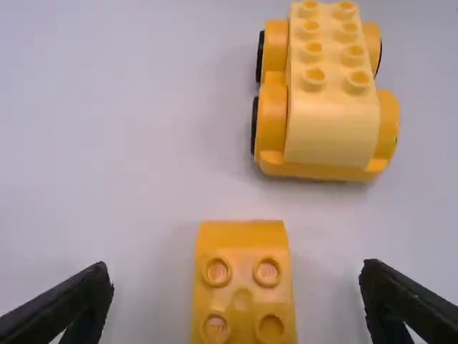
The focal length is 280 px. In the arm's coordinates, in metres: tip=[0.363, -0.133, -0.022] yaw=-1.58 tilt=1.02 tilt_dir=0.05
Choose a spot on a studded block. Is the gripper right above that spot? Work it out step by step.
Studded block: pixel (243, 287)
Spot straight below the gripper: (236, 276)
Gap right in the picture ≈ 0.002 m
Gap up in the picture ≈ -0.005 m
Picture right, in the arm's axes = (cos(yaw), sin(yaw)) = (cos(-1.58), sin(-1.58)) = (-0.009, -1.000)
Picture up, in the arm's axes = (-sin(yaw), cos(yaw)) = (1.000, -0.009)
Move = gap right × picture right + gap up × picture up = 0.002 × (-0.009, -1.000) + (-0.005) × (1.000, -0.009) = (-0.005, -0.002) m
New position = tip + move = (0.363, -0.133) + (-0.005, -0.002) = (0.358, -0.135) m
Distance to move = √((-0.005)² + (-0.002)²) = 0.005 m
Lined up (within 0.02 m)? 0.005 < 0.02, so yes
